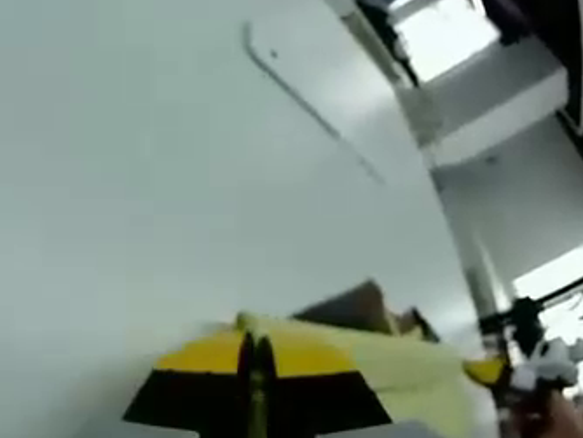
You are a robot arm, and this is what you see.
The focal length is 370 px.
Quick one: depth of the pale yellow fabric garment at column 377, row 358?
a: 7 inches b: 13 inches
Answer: a
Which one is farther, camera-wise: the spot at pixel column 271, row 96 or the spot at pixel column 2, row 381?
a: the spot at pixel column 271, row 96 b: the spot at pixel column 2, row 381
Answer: a
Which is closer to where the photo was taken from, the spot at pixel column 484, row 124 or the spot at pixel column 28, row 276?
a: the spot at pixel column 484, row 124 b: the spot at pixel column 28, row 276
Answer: b
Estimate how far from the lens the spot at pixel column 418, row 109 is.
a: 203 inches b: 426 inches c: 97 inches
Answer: c
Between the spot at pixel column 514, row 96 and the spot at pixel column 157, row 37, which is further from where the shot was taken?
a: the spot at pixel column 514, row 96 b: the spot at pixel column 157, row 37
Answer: a
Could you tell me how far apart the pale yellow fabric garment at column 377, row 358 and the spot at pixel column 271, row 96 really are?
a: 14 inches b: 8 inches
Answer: b
